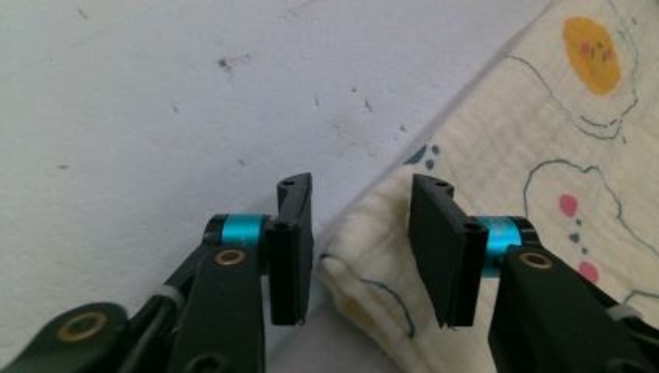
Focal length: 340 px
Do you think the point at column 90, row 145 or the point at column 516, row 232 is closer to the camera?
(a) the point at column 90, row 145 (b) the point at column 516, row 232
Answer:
b
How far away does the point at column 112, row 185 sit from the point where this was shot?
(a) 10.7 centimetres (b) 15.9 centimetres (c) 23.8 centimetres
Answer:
a
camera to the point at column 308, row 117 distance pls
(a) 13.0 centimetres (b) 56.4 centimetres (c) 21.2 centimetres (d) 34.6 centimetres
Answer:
a
